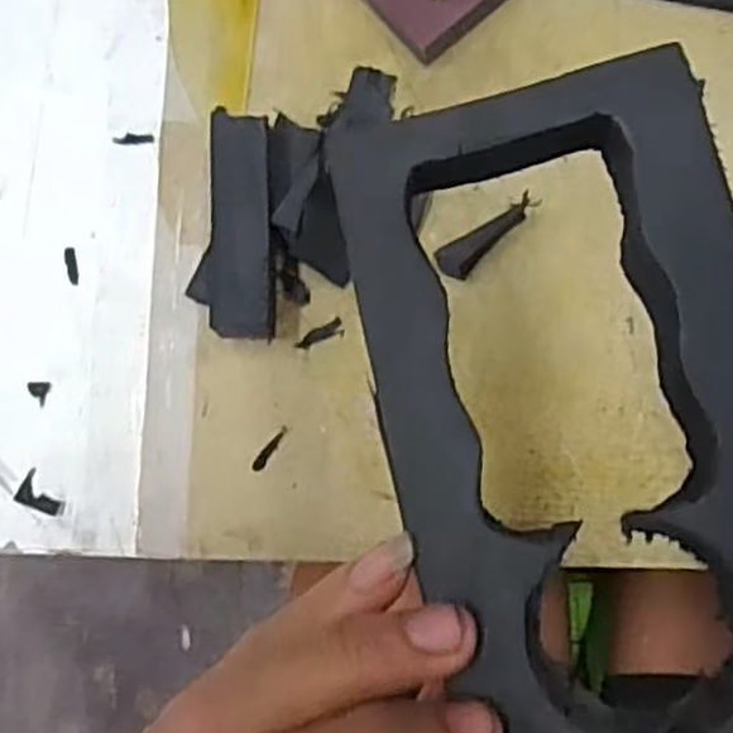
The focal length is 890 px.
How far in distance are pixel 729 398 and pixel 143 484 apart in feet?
0.823

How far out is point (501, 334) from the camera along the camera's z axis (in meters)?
0.347

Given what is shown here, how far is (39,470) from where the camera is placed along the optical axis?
1.216 ft

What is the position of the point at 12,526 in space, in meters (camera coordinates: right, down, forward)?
(-0.140, 0.063, 0.370)

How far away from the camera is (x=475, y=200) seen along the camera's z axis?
352 mm

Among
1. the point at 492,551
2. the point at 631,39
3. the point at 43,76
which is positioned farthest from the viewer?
the point at 43,76

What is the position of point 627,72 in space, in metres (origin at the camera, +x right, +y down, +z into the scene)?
(0.056, -0.063, 0.185)

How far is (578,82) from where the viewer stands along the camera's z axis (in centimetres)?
18.6

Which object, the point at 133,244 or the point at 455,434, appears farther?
the point at 133,244

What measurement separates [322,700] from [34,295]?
26.9cm

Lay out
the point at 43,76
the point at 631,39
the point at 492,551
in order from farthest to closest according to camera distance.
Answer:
the point at 43,76, the point at 631,39, the point at 492,551

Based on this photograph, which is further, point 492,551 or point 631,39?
point 631,39

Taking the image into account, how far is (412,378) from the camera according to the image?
182 millimetres

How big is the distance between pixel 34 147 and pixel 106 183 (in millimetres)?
37

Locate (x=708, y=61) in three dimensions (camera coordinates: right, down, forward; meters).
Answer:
(0.139, -0.124, 0.347)

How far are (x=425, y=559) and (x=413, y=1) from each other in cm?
25.3

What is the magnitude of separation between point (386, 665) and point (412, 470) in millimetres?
37

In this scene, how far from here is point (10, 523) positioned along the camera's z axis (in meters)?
0.371

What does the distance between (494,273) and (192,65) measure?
0.511 feet

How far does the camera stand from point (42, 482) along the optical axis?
37.0 cm

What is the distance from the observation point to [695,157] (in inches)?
7.11

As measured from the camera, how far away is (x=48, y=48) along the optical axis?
0.389m
